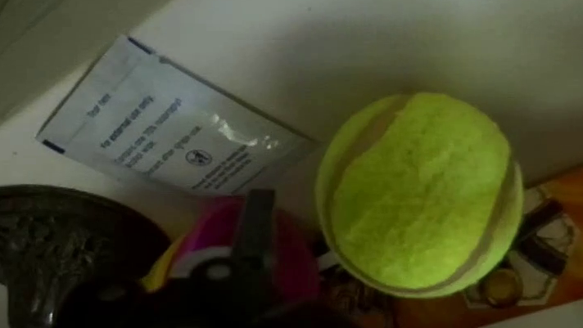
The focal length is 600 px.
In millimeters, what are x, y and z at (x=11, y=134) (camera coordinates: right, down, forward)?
(-98, -11, 217)

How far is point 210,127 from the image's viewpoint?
0.209 m

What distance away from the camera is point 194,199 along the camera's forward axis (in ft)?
0.810

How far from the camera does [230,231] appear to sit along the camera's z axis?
0.233m

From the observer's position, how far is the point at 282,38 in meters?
0.178

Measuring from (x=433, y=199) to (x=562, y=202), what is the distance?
0.283 ft

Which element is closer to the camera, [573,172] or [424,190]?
[424,190]

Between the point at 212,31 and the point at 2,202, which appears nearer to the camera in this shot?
the point at 212,31

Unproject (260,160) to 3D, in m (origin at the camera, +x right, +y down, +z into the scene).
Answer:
(-0.011, -0.001, 0.225)

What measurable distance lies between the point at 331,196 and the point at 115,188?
106 millimetres

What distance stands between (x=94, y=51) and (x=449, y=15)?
0.354 feet

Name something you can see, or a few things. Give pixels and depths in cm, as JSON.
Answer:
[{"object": "tennis ball", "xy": [419, 195], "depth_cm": 16.4}, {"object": "sachet", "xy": [173, 120], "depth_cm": 20.6}]

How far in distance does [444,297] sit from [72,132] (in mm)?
151

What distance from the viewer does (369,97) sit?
0.199 m

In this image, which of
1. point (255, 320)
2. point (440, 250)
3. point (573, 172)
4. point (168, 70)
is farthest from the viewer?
point (573, 172)

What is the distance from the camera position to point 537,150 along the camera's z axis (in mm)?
220

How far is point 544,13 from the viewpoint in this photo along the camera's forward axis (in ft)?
0.551

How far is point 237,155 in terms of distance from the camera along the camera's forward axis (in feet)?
0.727
